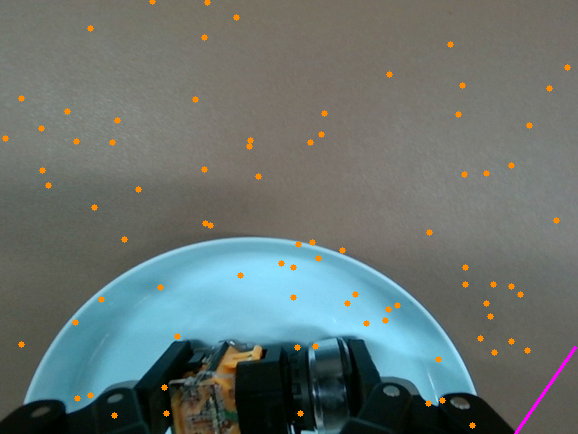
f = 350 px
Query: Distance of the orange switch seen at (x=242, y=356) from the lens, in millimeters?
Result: 137
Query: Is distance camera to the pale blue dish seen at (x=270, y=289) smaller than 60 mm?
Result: No.
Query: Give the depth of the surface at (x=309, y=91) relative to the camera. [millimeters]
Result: 148
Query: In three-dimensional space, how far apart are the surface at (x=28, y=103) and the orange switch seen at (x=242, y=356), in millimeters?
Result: 139
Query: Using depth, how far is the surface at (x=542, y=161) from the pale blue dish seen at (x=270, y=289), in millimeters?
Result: 131
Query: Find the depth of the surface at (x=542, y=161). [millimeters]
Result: 151
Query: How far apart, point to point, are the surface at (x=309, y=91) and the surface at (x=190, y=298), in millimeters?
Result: 102
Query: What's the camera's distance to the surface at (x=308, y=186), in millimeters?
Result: 151
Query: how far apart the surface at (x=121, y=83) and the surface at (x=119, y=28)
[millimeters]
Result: 23
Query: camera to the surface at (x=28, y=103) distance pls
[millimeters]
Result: 148
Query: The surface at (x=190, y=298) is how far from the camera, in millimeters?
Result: 152
